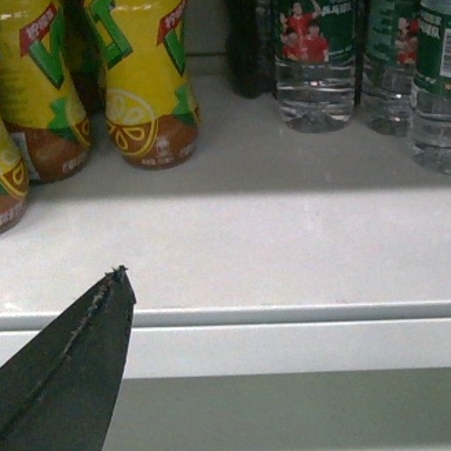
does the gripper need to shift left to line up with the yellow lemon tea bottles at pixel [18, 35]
Yes

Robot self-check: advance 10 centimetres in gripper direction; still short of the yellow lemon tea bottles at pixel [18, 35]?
Yes

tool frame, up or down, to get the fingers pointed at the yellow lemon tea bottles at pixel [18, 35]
Down

